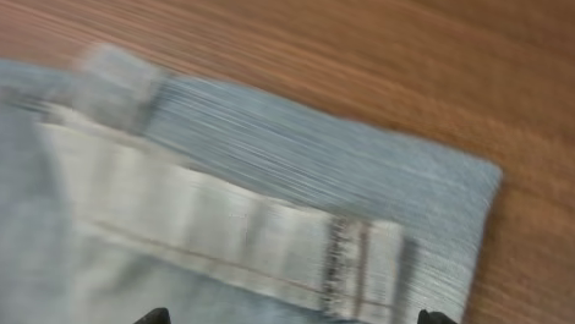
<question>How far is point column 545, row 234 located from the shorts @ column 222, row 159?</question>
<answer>Approximately 139 mm.</answer>
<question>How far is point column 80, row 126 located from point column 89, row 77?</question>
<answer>Approximately 25 mm.</answer>
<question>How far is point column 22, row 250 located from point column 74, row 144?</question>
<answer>Approximately 50 mm.</answer>
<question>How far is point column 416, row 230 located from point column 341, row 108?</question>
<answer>Approximately 63 mm.</answer>
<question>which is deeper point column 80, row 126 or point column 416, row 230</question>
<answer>I'd go with point column 80, row 126.</answer>
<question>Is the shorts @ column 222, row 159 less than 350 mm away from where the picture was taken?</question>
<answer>yes</answer>
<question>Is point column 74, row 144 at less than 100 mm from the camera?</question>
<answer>no</answer>
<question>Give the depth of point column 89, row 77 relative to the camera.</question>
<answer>Point column 89, row 77 sits about 196 mm away.</answer>
